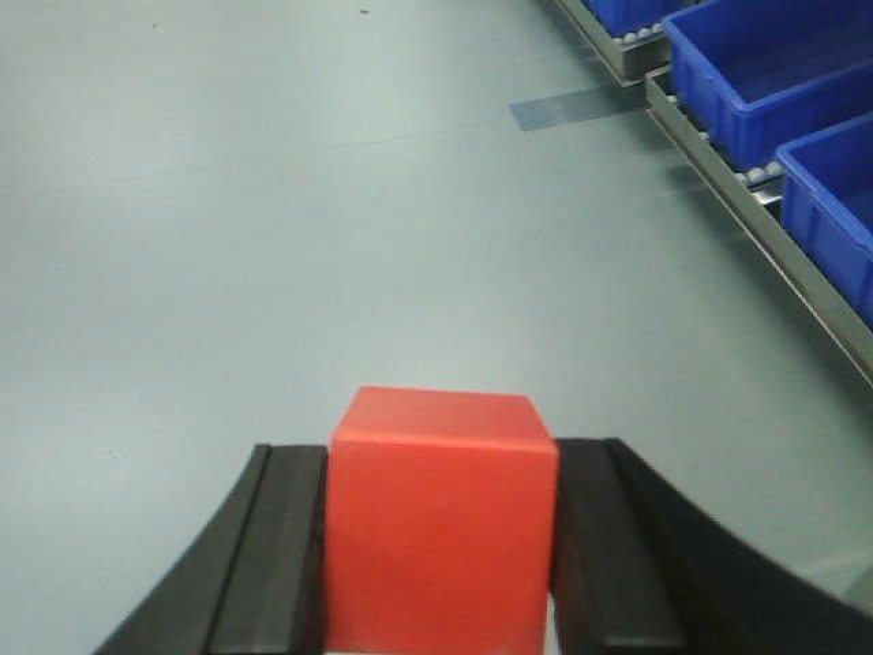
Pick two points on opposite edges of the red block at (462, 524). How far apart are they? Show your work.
Real size ~ 3.6 cm
Edges: (327, 517), (551, 530)
Size in pixels = sqrt((551 - 327)**2 + (530 - 517)**2) = 224 px
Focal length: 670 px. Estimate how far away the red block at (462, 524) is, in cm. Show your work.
Depth = focal length * real size / size in pixels = 670 * 3.6 / 224 = 10.8 cm
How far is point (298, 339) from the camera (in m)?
1.441
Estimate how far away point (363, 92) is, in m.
2.005
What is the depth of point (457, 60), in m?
2.053
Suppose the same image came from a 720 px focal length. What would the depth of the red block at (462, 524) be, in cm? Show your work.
Depth = focal length * real size / size in pixels = 720 * 3.6 / 224 = 11.6 cm
